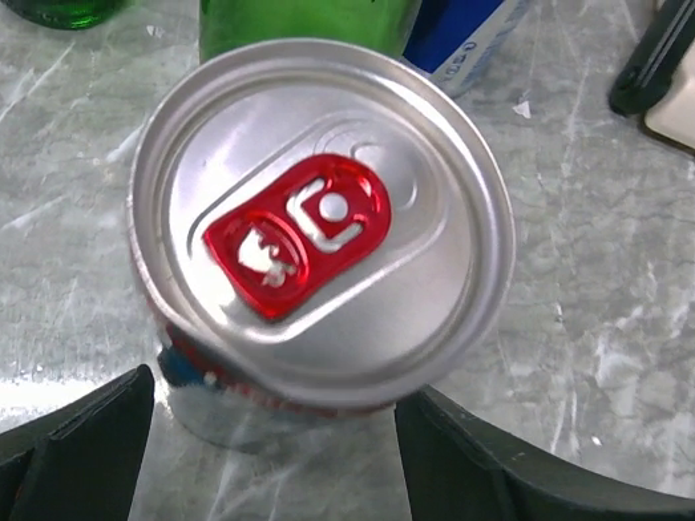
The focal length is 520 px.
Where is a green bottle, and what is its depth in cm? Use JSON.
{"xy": [379, 25], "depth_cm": 14.3}
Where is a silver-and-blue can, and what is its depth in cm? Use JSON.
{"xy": [456, 36], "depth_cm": 20.5}
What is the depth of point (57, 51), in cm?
21.3
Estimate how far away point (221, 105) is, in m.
0.069
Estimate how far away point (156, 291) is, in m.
0.062
